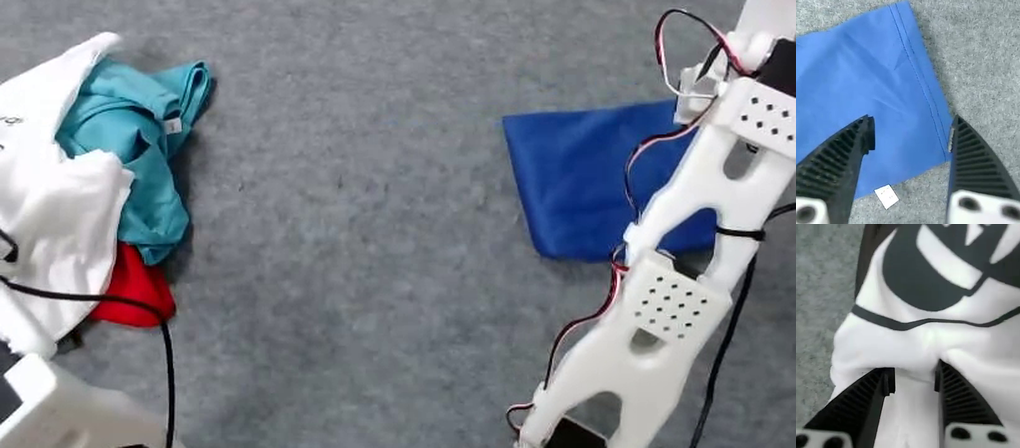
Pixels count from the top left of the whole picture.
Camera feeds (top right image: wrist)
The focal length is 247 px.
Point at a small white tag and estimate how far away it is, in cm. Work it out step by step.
Location: (886, 196)
Endpoints: (881, 186), (892, 204)
Size in pixels = √((892 - 881)² + (204 - 186)²) = 21 px
Actual size ≈ 1.8 cm
Distance = focal length · actual size / size in pixels = 247 · 1.8 / 21 = 21.2 cm
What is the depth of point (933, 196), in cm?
25.0
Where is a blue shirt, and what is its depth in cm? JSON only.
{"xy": [827, 87], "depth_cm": 21.4}
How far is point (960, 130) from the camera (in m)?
0.122
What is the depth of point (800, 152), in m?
0.212
